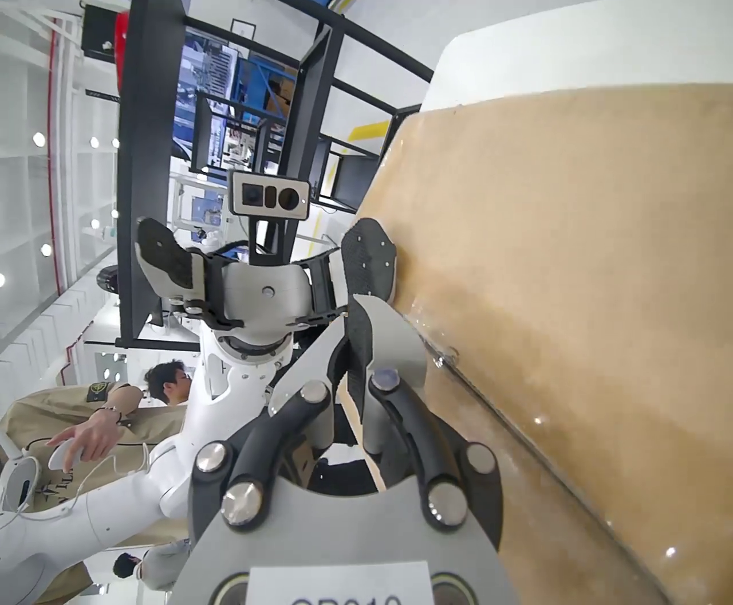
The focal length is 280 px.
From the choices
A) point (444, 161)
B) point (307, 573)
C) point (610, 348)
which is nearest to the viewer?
point (307, 573)

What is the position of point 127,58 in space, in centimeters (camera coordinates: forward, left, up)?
(41.9, 38.5, 40.4)

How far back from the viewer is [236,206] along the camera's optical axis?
0.219 meters

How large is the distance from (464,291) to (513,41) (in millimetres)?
391

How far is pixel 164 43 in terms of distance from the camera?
513 millimetres

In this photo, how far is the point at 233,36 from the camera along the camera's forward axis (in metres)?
0.631

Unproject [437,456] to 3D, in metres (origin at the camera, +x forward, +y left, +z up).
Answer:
(0.064, -0.018, -0.037)

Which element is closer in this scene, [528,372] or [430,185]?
[528,372]

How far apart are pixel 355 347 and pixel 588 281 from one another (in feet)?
0.282

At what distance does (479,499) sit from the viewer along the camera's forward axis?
0.063m

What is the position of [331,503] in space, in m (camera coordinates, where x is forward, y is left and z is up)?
(0.060, 0.006, -0.045)

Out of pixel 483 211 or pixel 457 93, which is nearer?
pixel 483 211

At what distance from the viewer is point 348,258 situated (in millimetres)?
177

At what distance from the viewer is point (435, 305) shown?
148mm

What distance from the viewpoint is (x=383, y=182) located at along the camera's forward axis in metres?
0.214

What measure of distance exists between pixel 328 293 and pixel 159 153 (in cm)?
70.7

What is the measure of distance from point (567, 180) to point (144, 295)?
32.67 inches

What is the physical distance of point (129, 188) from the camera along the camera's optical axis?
19.58 inches

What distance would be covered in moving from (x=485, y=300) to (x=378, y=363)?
6.8 centimetres

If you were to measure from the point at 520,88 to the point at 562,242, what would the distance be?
32.2 cm

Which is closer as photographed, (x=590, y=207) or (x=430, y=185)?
(x=590, y=207)

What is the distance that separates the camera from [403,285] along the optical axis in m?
0.172

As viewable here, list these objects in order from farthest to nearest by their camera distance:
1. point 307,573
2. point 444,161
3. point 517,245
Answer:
point 444,161, point 517,245, point 307,573
